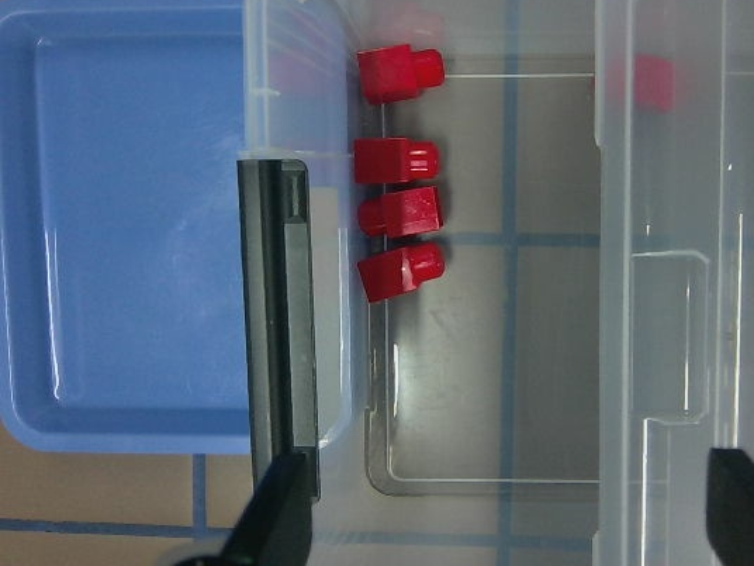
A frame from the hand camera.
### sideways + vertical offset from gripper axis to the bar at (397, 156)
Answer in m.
left 0.053 metres and up 0.075 metres

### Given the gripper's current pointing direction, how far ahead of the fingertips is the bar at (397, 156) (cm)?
29.2 centimetres

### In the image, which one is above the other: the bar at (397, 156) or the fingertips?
the bar at (397, 156)

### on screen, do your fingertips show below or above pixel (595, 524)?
above

